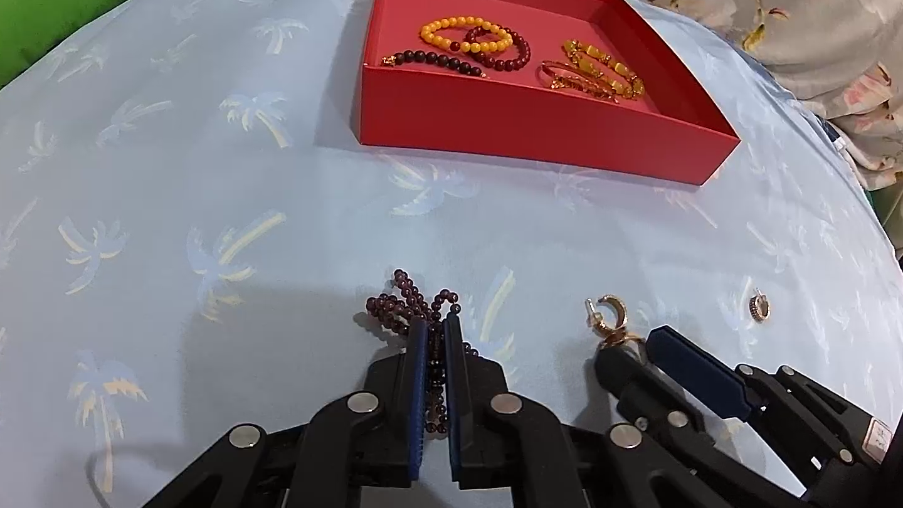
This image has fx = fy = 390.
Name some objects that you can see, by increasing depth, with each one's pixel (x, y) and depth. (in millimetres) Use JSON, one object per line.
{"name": "ring", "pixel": [597, 320], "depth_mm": 152}
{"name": "ring", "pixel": [759, 307], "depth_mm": 170}
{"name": "black bead bracelet", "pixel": [453, 63], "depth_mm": 246}
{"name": "gold bracelet", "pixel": [427, 32], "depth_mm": 265}
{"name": "gold bracelet", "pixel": [562, 75], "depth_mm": 272}
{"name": "gold bracelet", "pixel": [579, 53], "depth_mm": 306}

